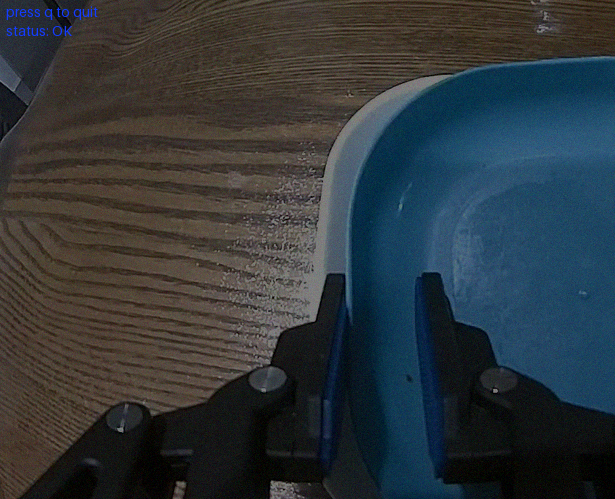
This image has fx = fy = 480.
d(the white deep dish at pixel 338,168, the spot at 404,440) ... 0.081 m
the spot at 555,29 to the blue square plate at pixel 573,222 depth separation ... 0.054 m
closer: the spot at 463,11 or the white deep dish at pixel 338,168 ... the white deep dish at pixel 338,168
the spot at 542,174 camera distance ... 0.130 m
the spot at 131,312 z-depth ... 0.178 m
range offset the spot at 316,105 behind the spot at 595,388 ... 0.085 m
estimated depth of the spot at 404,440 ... 0.110 m
